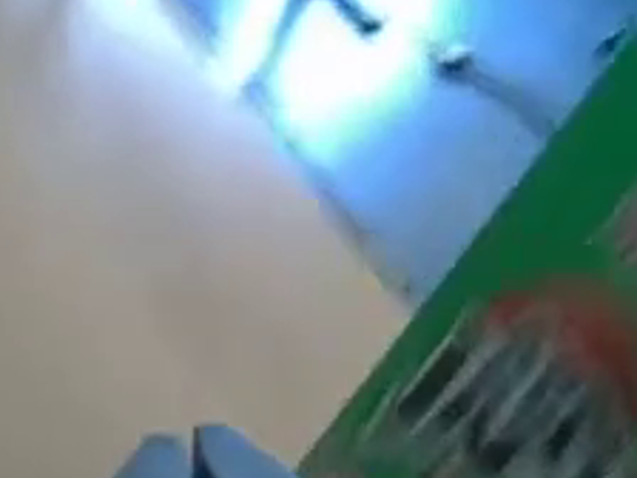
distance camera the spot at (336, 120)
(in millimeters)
roughly 2528 millimeters

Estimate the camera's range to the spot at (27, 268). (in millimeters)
roughly 213 millimeters

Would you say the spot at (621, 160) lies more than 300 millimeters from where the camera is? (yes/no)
no

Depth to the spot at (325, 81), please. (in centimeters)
roughly 266.6 centimeters

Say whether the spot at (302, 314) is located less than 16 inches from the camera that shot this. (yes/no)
yes

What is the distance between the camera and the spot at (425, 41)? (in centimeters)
roughly 315.0 centimeters

